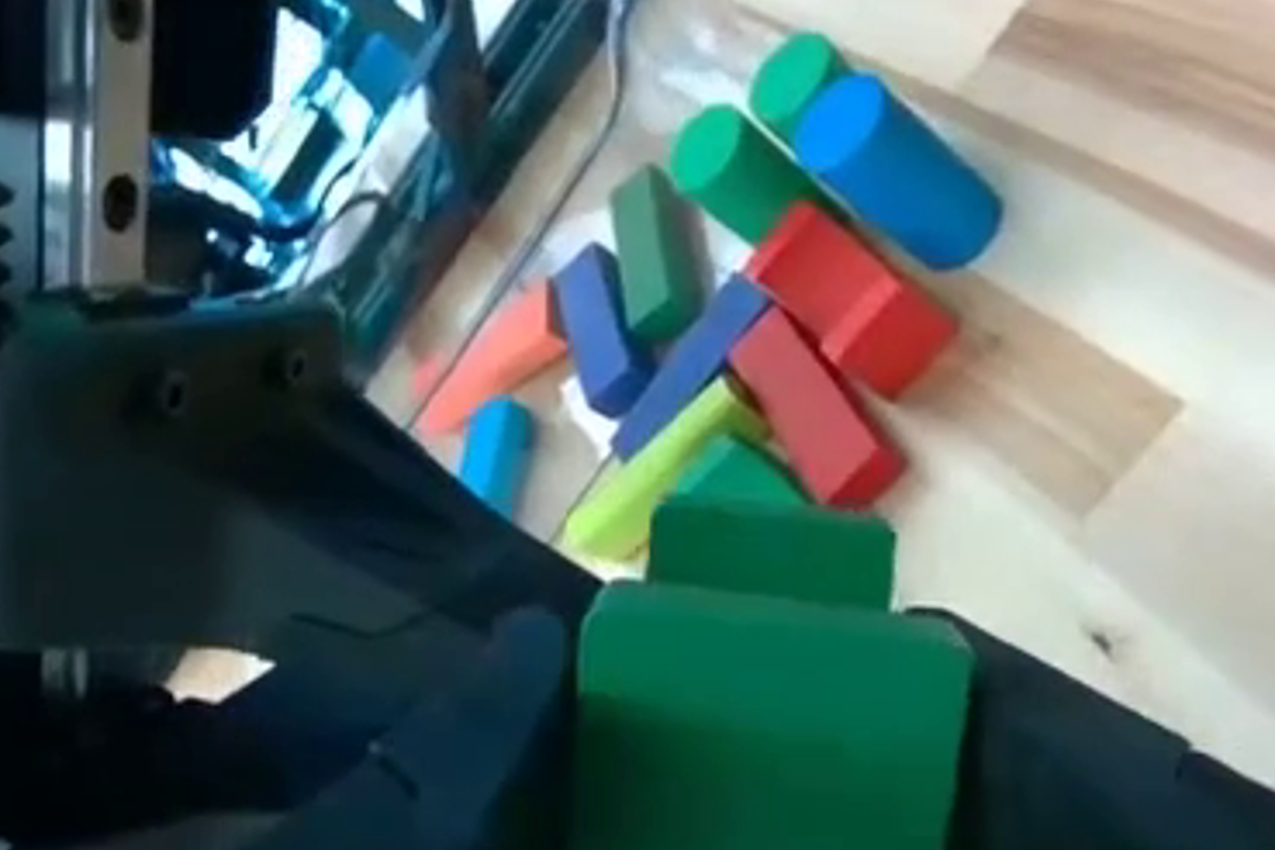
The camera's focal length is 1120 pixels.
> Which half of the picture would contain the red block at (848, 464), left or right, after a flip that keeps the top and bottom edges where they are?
left
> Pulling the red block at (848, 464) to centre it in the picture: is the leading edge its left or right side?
left
